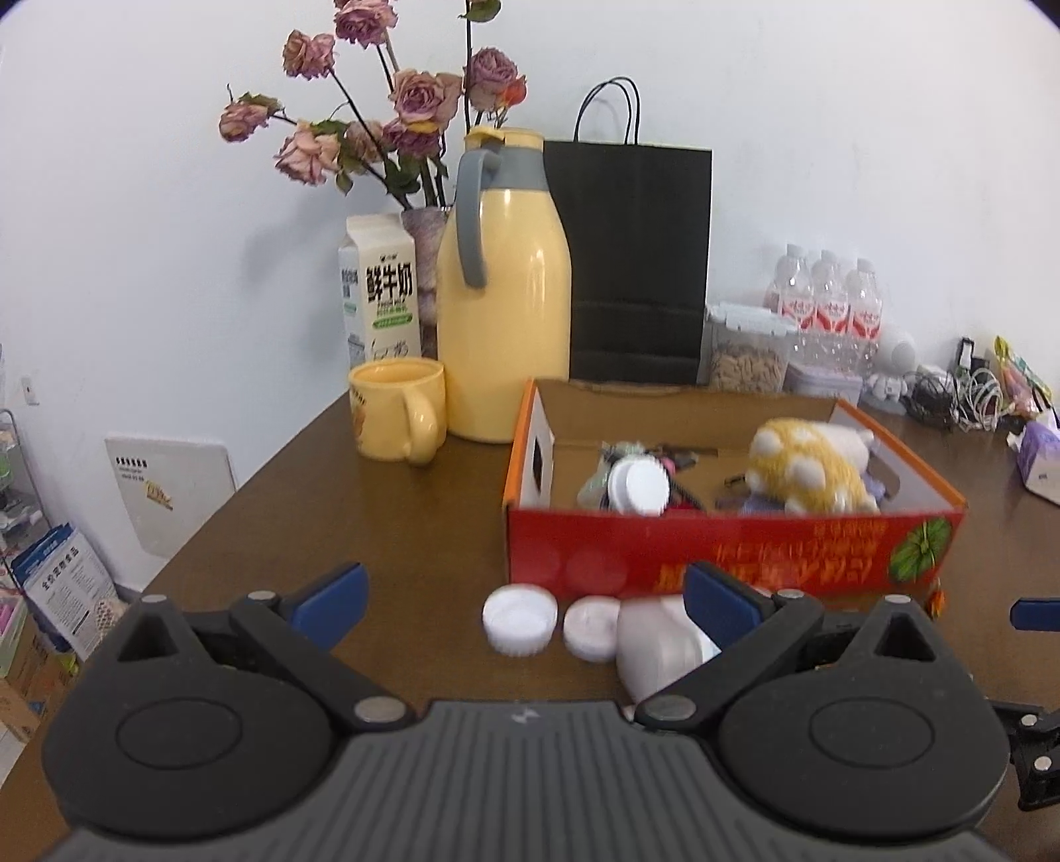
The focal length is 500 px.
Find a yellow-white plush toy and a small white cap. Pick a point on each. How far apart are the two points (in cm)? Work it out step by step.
Yellow-white plush toy: pixel (807, 465), depth ≈ 28.0 cm
Small white cap: pixel (521, 615), depth ≈ 25.9 cm
Offset in the image plane ≈ 19.9 cm
Depth offset = 28.0 - 25.9 = 2.1 cm
Straight-line distance = sqrt(offset in the image plane^2 + depth offset^2) = sqrt(19.9^2 + 2.1^2) = 20.0 cm
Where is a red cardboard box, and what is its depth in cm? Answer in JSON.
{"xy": [848, 561], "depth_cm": 26.2}
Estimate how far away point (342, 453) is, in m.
0.476
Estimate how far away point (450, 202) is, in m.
0.542
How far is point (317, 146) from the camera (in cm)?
40.7
